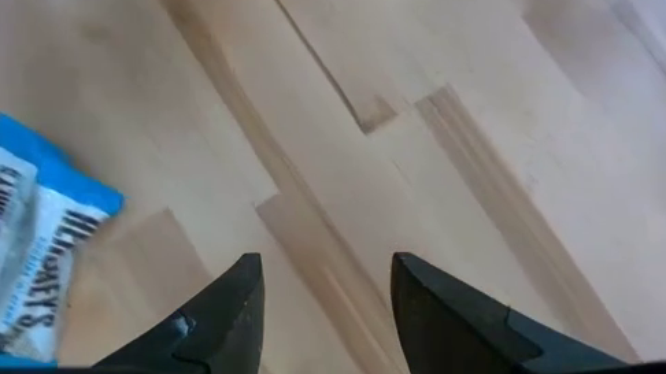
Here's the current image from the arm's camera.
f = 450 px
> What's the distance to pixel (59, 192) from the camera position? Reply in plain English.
From the lens, pixel (59, 192) is about 0.164 meters away.
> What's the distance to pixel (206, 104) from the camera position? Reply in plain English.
From the lens, pixel (206, 104) is about 0.193 meters away.
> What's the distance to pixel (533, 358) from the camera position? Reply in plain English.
From the lens, pixel (533, 358) is about 0.063 meters away.
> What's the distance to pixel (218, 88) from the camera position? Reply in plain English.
From the lens, pixel (218, 88) is about 0.194 meters away.
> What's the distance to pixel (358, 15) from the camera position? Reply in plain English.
From the lens, pixel (358, 15) is about 0.202 meters away.
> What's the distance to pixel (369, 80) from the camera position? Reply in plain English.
From the lens, pixel (369, 80) is about 0.198 meters away.
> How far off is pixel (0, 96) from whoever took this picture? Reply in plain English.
In camera coordinates, pixel (0, 96) has a depth of 0.188 meters.
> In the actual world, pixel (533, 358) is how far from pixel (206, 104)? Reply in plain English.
From pixel (533, 358) to pixel (206, 104) it is 0.166 meters.
